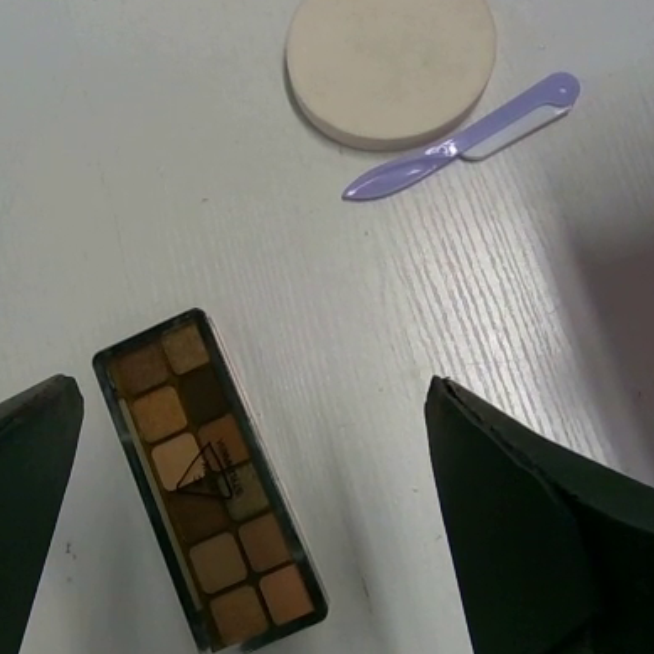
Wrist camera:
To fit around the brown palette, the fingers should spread 5.1 cm.
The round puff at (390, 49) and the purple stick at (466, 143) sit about 5.1 cm from each other.
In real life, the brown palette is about 13.0 cm long.
